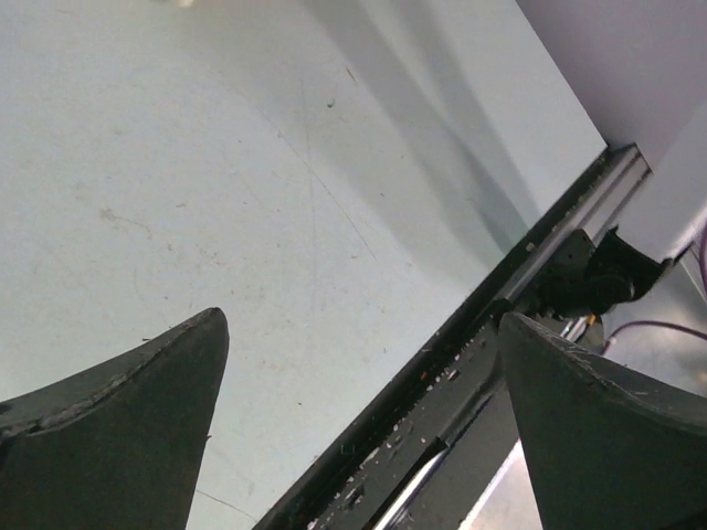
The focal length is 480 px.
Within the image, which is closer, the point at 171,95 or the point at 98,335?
the point at 98,335

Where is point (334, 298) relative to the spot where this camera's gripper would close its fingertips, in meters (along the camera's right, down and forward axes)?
(-0.020, 0.014, 0.300)

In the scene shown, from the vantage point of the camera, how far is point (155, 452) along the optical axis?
103 mm

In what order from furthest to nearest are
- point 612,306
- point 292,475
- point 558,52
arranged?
1. point 558,52
2. point 612,306
3. point 292,475

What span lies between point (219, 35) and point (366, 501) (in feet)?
1.479

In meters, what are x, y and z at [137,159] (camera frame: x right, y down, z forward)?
(-0.179, -0.087, 0.396)

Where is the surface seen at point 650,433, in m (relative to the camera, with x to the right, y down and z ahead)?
(0.041, 0.023, 0.063)

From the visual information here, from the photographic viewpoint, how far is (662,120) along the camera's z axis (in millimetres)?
658

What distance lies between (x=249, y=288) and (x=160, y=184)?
0.114 metres

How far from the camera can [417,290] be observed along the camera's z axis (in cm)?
49.2

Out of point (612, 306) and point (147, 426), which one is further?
point (612, 306)

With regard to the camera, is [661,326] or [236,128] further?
[661,326]

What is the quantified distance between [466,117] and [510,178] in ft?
0.304

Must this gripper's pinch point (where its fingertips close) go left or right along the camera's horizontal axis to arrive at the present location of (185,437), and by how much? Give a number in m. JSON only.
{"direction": "left", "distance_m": 0.044}

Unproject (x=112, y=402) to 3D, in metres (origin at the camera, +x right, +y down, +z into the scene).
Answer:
(-0.044, 0.025, 0.087)

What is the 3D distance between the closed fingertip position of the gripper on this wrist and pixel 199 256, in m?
0.287

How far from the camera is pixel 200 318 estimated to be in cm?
13.4

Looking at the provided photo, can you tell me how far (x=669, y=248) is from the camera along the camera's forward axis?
412 millimetres

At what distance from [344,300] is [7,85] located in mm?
319

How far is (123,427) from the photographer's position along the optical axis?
0.299 feet

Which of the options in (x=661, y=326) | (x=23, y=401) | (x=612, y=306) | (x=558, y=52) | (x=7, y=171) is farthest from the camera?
(x=558, y=52)

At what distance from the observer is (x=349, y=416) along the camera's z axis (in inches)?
17.08

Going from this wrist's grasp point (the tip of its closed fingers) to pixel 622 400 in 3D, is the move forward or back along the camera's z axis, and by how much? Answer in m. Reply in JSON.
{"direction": "back", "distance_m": 0.074}

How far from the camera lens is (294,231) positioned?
44.4 centimetres

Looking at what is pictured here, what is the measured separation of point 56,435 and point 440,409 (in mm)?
437

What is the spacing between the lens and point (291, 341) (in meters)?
0.423

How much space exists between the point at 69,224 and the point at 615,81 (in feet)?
2.321
